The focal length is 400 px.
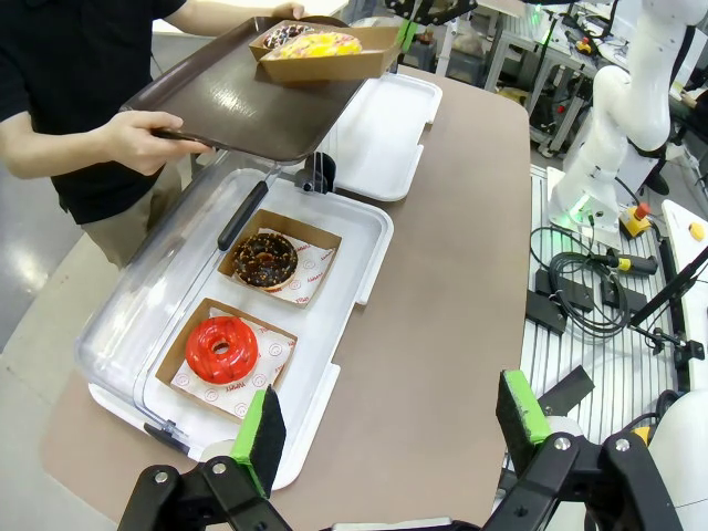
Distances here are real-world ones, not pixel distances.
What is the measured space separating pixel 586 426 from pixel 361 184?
2.076ft

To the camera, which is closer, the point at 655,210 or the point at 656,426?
the point at 656,426

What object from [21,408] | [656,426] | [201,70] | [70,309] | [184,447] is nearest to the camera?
[184,447]

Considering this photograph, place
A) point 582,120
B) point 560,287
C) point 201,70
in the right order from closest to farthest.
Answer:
point 201,70, point 560,287, point 582,120

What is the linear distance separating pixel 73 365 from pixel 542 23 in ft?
10.64

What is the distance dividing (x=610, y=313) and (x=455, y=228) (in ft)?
1.53

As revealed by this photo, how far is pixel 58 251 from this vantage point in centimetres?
157.1

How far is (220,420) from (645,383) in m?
0.86

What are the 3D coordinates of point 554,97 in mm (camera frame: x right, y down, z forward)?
(1367, -1181, 2319)

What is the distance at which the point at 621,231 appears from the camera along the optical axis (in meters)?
0.97

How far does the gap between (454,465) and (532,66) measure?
2.86m

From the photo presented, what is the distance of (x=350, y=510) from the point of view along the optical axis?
0.42 meters

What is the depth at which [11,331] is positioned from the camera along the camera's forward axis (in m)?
1.31

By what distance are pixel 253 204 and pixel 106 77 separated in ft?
1.27

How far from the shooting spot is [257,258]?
1.865 ft

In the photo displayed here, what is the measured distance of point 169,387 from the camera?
0.46 metres

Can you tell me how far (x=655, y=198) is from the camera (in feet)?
7.66

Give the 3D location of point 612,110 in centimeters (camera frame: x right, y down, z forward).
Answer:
(59.2, -37.0, 73.3)

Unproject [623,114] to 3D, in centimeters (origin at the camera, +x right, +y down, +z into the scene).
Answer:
(58.2, -33.9, 68.2)

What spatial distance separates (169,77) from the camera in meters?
0.50

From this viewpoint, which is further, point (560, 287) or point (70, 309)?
point (70, 309)

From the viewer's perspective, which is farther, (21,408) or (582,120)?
(582,120)

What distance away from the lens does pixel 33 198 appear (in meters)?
1.71
